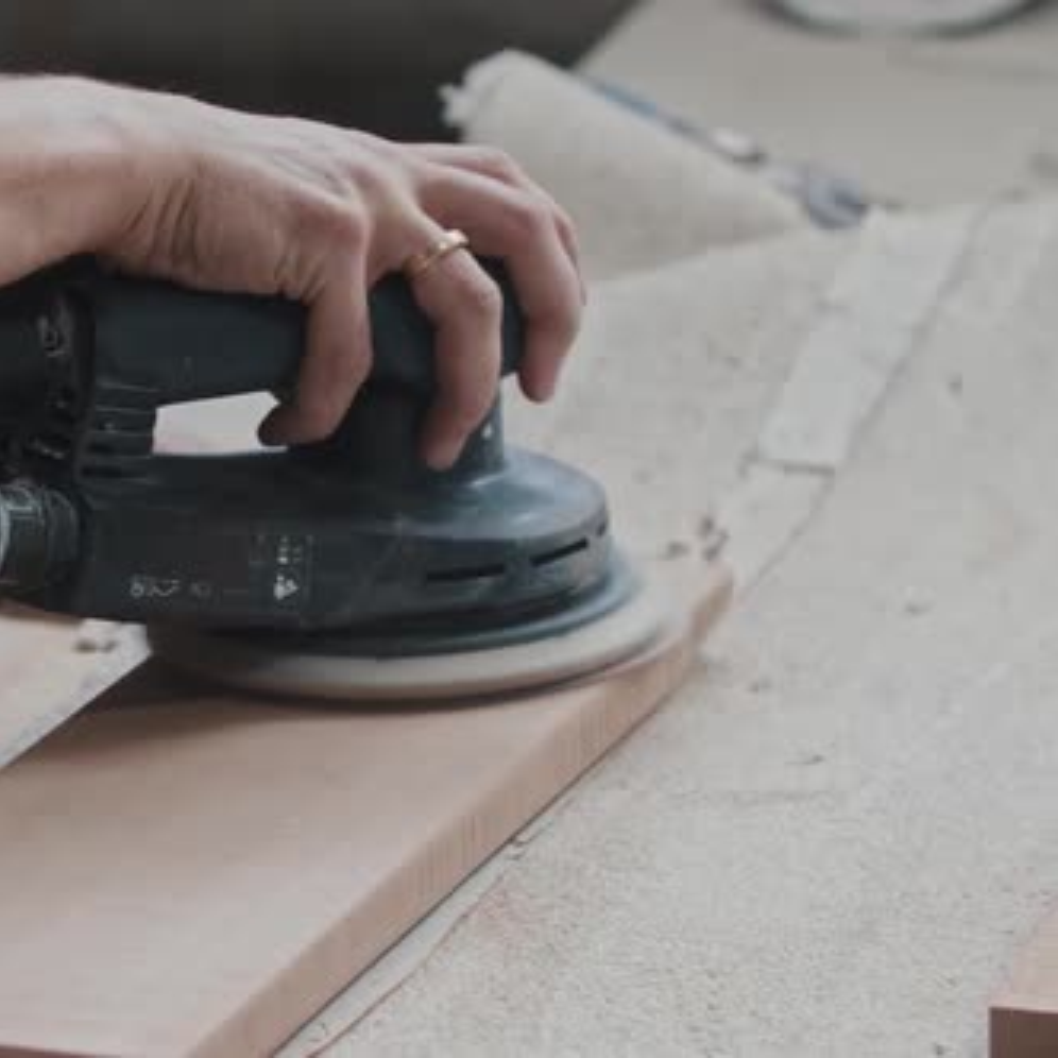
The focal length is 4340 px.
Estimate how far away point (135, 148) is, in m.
1.219
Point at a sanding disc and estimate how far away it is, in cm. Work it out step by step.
Location: (419, 673)
Edge pixels: (157, 654), (661, 629)
Size in the image = √((661 − 157)² + (654 − 629)²) = 505 px
Real size ≈ 15.0 cm
Distance = focal length × real size ÷ size in the image = 4340 × 15.0 ÷ 505 = 128.9 cm
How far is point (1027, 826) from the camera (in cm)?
123.1
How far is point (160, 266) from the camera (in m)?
1.243
